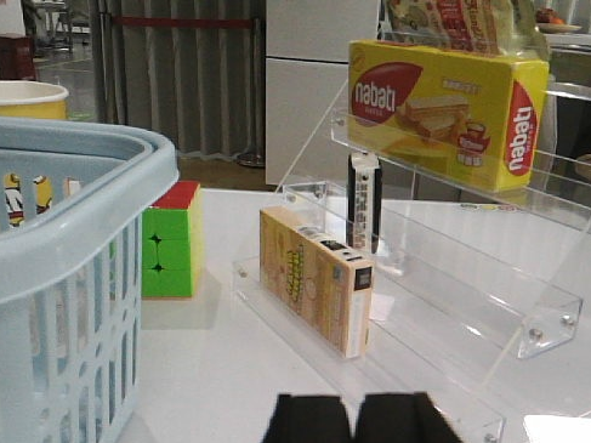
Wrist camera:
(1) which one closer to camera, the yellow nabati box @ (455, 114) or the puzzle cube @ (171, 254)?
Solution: yellow nabati box
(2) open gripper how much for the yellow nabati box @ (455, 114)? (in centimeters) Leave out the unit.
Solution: 9.2
